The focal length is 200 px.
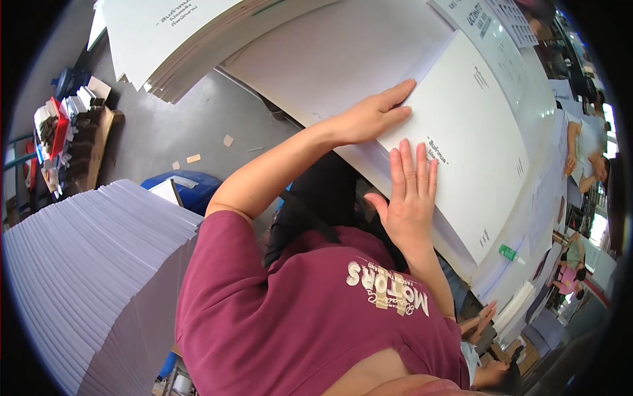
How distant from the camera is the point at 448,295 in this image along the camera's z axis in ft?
1.032

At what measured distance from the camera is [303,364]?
12.6cm

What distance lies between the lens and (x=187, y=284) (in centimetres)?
17.0

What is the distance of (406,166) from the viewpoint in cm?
25.9

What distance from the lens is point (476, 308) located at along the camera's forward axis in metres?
2.062

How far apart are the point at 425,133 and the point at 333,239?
0.264 m

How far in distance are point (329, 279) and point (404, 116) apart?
0.751 feet

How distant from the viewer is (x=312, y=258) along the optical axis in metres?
0.243

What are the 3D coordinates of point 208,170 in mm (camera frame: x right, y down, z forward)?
(-603, -193, 1041)

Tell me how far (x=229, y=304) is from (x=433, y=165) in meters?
0.317

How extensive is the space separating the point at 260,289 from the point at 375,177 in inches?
11.20

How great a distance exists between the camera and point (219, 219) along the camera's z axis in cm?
24.6

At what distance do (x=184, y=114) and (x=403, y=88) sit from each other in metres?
1.185

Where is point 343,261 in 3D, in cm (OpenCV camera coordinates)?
(3.7, 7.2, 24.7)

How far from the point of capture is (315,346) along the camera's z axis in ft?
0.463

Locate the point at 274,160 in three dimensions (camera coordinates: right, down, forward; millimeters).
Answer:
(-52, -58, 266)

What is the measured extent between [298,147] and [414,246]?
0.753 ft

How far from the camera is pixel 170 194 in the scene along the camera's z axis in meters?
0.535
